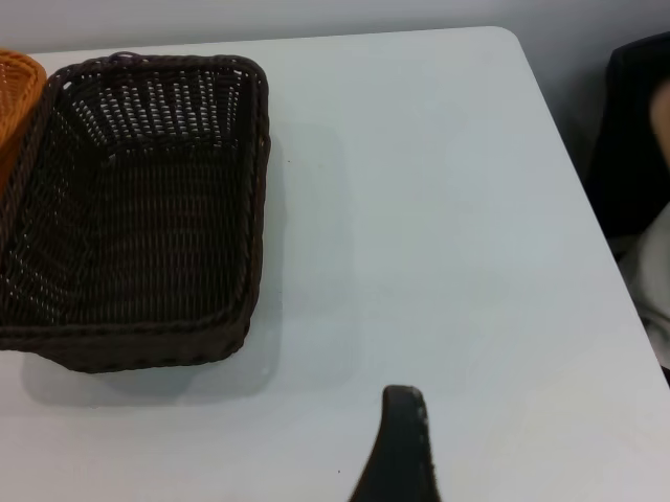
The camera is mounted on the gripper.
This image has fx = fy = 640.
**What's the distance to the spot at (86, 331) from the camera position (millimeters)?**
Approximately 418 mm.

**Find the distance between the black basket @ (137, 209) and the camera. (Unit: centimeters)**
Maybe 59 cm.

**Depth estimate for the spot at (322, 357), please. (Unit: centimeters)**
Around 50 cm.

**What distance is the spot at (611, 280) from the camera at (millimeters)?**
That's 540 mm.

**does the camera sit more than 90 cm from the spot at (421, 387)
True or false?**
False

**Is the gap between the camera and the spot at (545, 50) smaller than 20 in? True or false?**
False

